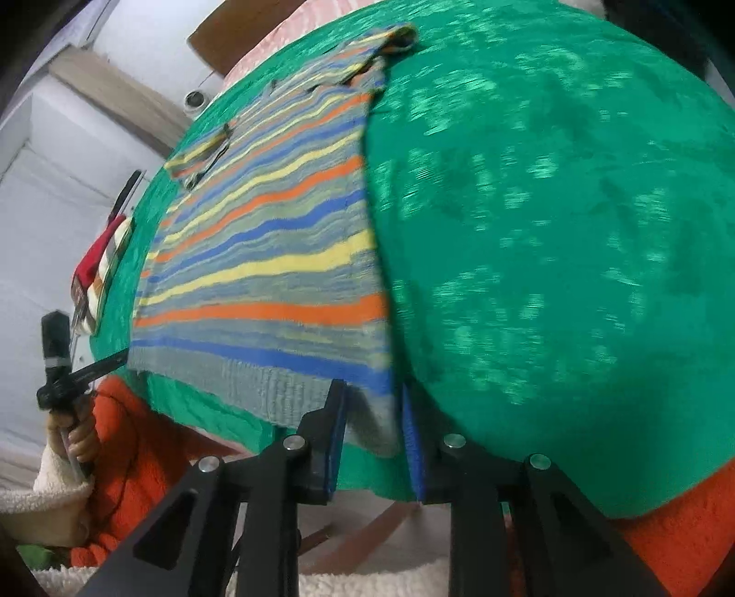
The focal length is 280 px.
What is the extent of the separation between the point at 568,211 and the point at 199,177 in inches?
16.42

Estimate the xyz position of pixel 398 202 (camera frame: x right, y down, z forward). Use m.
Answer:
(0.012, -0.049, 0.115)

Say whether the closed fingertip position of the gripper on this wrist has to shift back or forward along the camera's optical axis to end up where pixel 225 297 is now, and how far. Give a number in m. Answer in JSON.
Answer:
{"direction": "forward", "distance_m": 0.028}

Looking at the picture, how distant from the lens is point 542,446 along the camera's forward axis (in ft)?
0.230

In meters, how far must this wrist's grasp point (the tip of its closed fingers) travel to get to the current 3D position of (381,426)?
0.031

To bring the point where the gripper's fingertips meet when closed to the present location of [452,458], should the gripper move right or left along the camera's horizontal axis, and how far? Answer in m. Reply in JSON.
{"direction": "right", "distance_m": 0.021}

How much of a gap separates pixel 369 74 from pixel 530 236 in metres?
0.206

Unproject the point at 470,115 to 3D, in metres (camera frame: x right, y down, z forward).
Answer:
(0.052, -0.103, 0.112)

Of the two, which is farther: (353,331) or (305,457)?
(353,331)

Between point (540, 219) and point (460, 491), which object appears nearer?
point (460, 491)

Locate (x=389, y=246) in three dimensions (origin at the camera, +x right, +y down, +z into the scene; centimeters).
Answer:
(0.7, -2.8, 11.2)

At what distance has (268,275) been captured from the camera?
0.465 feet

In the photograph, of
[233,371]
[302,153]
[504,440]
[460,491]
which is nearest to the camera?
[460,491]

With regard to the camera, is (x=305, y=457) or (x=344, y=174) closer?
(x=305, y=457)

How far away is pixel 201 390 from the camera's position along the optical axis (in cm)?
14.8

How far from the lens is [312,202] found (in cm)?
14.3

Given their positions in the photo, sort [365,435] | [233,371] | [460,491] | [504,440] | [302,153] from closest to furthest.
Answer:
[460,491] → [504,440] → [365,435] → [233,371] → [302,153]

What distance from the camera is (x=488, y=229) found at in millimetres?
92

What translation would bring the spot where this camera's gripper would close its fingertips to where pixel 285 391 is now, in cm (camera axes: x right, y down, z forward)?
(-3.9, -0.2, -1.1)

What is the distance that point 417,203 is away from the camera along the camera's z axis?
11.0 centimetres

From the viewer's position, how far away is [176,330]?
0.594ft

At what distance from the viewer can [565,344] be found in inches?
2.73

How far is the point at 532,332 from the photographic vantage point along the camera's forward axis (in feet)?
0.250

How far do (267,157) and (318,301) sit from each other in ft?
0.535

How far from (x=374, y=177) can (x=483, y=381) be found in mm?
106

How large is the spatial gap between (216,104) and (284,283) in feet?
3.687

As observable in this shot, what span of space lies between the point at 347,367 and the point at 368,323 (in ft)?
0.062
